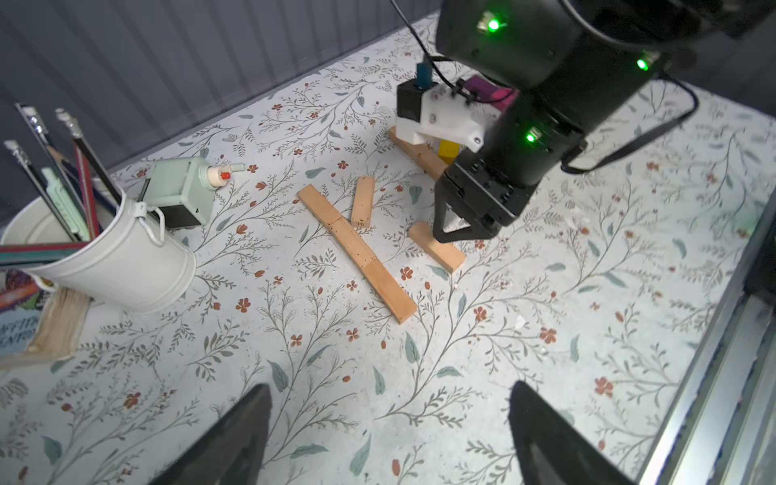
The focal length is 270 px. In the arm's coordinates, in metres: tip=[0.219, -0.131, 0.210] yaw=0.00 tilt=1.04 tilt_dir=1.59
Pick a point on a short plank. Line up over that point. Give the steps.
Short plank: at (400, 304)
Spot straight below the gripper: (395, 415)
Error right in the image ≈ 0.008 m
Error up in the image ≈ 0.100 m
Image right, in the arm's axes = (cos(yaw), sin(yaw)) = (cos(0.00), sin(0.00)) = (1.000, 0.000)
Image up, in the arm's axes = (-sin(yaw), cos(yaw)) = (0.000, 1.000)
Move = error right × image right + error up × image up = 0.008 × (1.000, 0.000) + 0.100 × (0.000, 1.000) = (0.008, 0.100) m
Goal = tip + move = (0.219, -0.131) + (0.008, 0.100) = (0.227, -0.031) m
Length of the move = √(0.008² + 0.100²) = 0.100 m
Lined up to begin with (within 0.02 m)? 0.100 ≥ 0.02, so no
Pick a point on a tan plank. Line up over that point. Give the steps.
Tan plank: at (445, 253)
Spot straight below the gripper: (395, 415)
Error right in the image ≈ 0.065 m
Error up in the image ≈ 0.159 m
Image right, in the arm's axes = (cos(yaw), sin(yaw)) = (cos(0.00), sin(0.00)) = (1.000, 0.000)
Image up, in the arm's axes = (-sin(yaw), cos(yaw)) = (0.000, 1.000)
Move = error right × image right + error up × image up = 0.065 × (1.000, 0.000) + 0.159 × (0.000, 1.000) = (0.065, 0.159) m
Goal = tip + move = (0.219, -0.131) + (0.065, 0.159) = (0.284, 0.028) m
Length of the move = √(0.065² + 0.159²) = 0.172 m
Lined up to begin with (within 0.02 m)? 0.172 ≥ 0.02, so no
